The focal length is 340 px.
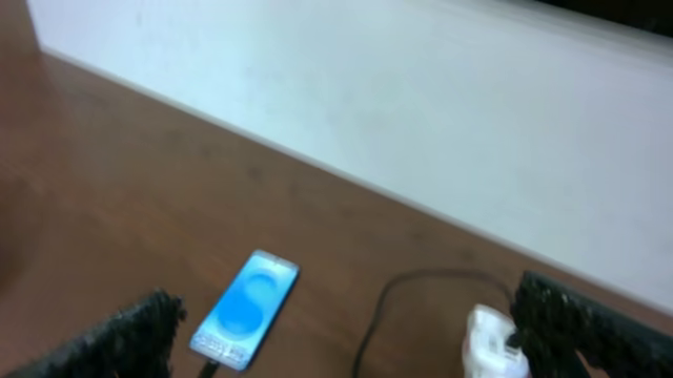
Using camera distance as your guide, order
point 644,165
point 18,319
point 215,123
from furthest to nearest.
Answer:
1. point 215,123
2. point 644,165
3. point 18,319

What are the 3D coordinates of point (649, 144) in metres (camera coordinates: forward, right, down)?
(0.486, 0.455, -0.062)

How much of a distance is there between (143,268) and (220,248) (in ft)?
0.33

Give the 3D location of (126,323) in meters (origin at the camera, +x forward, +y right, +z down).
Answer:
(0.077, -0.047, 0.031)

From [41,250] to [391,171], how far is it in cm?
55.1

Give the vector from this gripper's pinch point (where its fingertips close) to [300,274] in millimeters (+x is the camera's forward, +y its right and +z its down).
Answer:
(399, -48, 91)

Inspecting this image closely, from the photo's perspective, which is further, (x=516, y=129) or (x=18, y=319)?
(x=516, y=129)

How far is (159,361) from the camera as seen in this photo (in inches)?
3.55

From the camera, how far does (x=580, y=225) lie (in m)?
0.58

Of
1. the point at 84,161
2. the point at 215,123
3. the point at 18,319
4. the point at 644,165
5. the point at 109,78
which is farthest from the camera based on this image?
the point at 109,78

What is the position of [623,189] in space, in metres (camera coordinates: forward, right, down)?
(0.527, 0.452, 0.003)

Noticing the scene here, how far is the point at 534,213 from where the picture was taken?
0.60 m

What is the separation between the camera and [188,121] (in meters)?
0.74

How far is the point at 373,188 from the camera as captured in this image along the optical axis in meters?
0.69

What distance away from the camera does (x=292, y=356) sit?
401 millimetres

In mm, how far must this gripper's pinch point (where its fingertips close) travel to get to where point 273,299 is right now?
373

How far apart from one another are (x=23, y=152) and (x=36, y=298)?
30.3 cm

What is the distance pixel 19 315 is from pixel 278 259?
0.29 metres

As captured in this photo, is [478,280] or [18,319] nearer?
[18,319]

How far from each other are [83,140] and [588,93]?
0.83 m

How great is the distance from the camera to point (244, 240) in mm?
520

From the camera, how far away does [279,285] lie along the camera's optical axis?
461 mm

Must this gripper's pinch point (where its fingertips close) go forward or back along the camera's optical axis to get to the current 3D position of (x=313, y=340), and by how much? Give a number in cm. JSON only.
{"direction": "forward", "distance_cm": 32.7}

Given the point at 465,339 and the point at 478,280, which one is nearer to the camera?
the point at 465,339

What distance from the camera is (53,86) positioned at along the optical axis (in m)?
0.72

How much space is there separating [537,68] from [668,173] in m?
0.24

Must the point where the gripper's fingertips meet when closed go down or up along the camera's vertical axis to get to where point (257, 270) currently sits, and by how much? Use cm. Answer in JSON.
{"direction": "down", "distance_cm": 8.0}
